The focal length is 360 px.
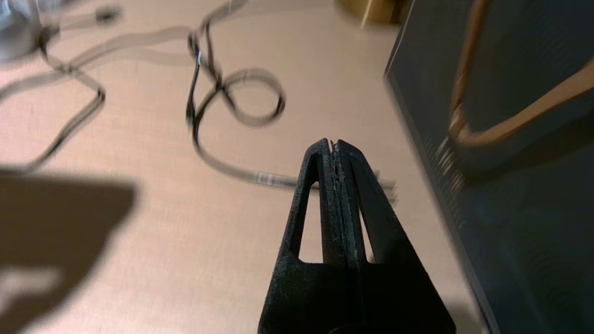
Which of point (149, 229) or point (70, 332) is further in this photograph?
point (149, 229)

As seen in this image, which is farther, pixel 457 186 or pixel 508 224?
pixel 457 186

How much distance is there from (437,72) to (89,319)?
31.0 centimetres

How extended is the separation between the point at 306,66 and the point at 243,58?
7.0cm

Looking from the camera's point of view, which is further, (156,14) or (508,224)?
(156,14)

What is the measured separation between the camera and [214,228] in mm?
280

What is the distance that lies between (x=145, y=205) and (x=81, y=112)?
0.415ft

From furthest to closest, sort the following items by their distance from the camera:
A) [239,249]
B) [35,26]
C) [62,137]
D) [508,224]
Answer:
[35,26], [62,137], [239,249], [508,224]

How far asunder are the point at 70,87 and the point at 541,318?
426mm

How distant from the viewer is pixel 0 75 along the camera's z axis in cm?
36.1

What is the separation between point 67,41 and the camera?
396 millimetres

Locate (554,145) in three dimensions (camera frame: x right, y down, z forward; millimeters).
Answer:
(133, -11, 183)

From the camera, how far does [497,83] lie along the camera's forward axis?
0.219 m

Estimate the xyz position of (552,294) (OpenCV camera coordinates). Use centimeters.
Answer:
(13.8, 6.9, 19.1)

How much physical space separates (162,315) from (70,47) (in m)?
0.314

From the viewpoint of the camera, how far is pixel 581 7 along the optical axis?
0.161 metres

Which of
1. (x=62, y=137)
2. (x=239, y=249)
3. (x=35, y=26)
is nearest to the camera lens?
(x=239, y=249)

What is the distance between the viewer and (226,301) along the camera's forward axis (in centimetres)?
24.9

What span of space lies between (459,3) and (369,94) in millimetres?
140

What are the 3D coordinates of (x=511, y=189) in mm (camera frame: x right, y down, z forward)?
(130, 14, 217)

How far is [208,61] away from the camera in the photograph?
15.44 inches

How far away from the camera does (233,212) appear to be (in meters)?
0.289

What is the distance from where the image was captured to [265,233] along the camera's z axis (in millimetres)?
282
